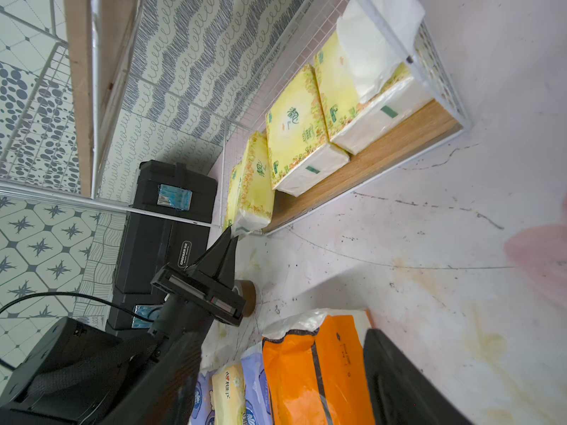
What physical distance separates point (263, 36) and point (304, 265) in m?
0.446

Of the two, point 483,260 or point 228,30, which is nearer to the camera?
point 483,260

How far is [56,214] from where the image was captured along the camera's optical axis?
28.71 inches

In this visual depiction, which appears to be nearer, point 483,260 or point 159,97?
point 483,260

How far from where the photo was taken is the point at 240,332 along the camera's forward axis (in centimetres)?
41.6

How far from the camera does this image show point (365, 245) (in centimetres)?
25.2

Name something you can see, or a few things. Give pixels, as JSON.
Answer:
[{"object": "small brown tape roll", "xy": [246, 294]}]

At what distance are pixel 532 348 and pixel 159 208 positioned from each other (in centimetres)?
59.7

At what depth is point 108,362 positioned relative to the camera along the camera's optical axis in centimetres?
18.9

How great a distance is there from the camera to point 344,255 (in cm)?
27.1

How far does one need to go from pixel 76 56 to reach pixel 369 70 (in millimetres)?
203

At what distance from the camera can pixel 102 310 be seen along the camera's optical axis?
68.5 cm

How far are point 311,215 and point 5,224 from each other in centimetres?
87.4

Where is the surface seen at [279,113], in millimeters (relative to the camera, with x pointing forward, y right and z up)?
(311, -6, 122)

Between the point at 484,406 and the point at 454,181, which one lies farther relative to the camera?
the point at 454,181

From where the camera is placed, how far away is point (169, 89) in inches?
21.35

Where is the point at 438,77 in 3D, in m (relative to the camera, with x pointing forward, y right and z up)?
(0.188, 0.123, 0.100)

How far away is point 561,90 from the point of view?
0.512ft
